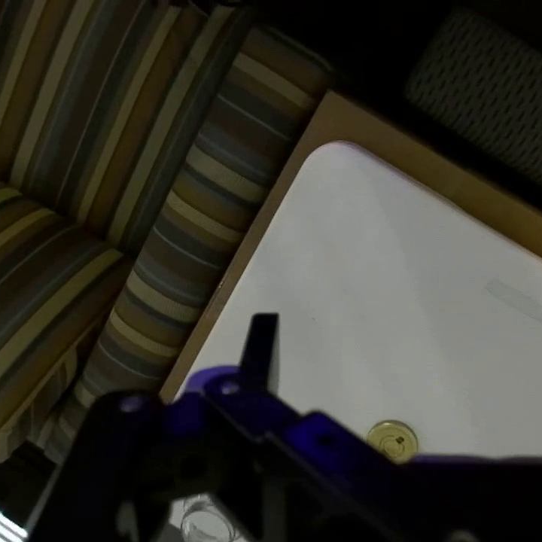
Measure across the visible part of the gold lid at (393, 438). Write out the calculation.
Physical size ≈ 6.3 cm
Endpoints: (375, 425), (414, 453)
Size in the image = √((414 - 375)² + (453 - 425)²) = 48 px
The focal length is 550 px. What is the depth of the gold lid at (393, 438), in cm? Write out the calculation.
Depth = focal length · physical size / size in the image = 550 · 6.3 / 48 = 72.2 cm
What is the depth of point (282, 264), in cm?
68.8
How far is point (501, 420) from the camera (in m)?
0.70
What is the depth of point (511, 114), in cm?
67.6
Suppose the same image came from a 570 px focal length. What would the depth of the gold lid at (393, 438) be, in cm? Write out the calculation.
Depth = focal length · physical size / size in the image = 570 · 6.3 / 48 = 74.8 cm
